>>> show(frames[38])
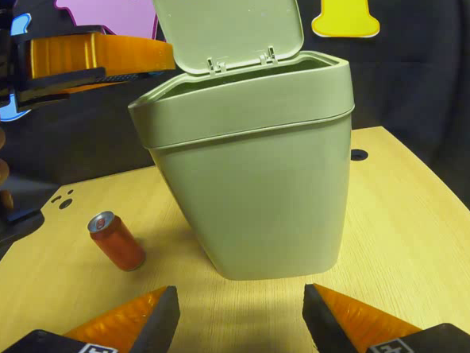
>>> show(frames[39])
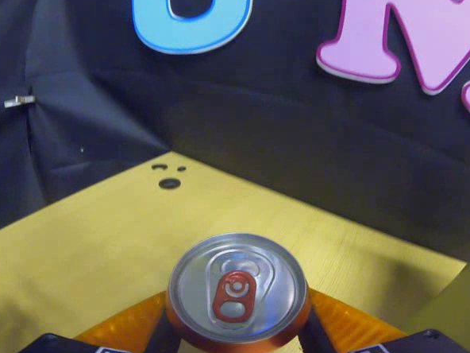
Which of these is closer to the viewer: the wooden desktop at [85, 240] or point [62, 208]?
The wooden desktop at [85, 240].
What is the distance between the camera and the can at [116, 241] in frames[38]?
~0.362 m.
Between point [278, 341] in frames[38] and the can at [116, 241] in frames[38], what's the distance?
~0.286 m.
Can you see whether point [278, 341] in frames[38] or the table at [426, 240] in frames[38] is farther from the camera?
The table at [426, 240] in frames[38].
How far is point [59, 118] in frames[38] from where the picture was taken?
~0.556 m.
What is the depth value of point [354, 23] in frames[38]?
~0.404 m.
